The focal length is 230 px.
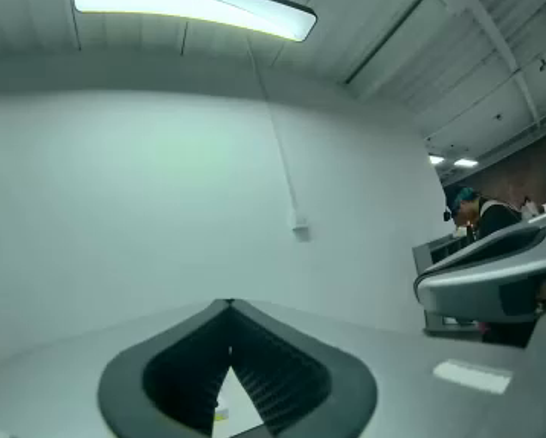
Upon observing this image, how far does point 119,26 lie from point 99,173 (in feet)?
3.214

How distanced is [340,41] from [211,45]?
991mm

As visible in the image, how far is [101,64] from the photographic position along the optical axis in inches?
37.25

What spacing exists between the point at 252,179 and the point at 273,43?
1.050 meters

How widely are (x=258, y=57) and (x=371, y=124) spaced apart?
1.087m

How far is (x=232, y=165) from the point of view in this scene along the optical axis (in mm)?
1159

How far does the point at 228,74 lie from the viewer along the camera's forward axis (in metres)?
1.328

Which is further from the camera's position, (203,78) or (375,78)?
(375,78)

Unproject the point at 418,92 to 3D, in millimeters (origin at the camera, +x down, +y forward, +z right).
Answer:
(-1287, 2120, 1626)

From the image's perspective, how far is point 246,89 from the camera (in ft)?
4.440

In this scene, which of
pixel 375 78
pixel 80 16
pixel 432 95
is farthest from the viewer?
pixel 432 95

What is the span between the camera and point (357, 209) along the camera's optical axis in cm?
146.0

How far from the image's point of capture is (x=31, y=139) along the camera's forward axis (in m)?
0.701

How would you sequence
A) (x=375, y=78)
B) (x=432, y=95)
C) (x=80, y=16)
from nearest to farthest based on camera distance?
(x=80, y=16), (x=375, y=78), (x=432, y=95)

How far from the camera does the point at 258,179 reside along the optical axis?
1.205 metres

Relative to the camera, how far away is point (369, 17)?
127.5 cm

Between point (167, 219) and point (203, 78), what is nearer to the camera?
point (167, 219)

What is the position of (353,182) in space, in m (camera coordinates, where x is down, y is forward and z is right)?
(-0.233, 1.513, 0.535)

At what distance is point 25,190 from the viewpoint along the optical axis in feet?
2.173

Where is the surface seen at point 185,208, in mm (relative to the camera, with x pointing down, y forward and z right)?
(-44, 997, -398)

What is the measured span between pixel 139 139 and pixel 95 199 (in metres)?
0.372

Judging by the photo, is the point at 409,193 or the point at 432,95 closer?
the point at 409,193

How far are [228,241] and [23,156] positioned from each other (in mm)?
1100
